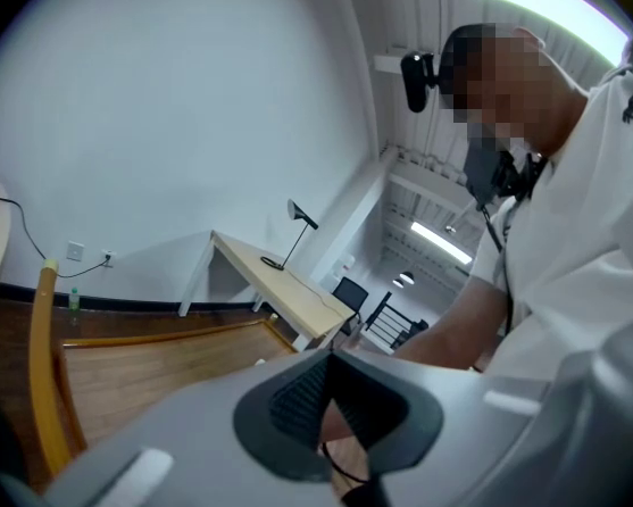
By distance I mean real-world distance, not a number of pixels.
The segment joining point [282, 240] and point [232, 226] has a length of 2.0 ft.
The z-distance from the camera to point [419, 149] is 6.5 ft.
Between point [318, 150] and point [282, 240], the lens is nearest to point [318, 150].
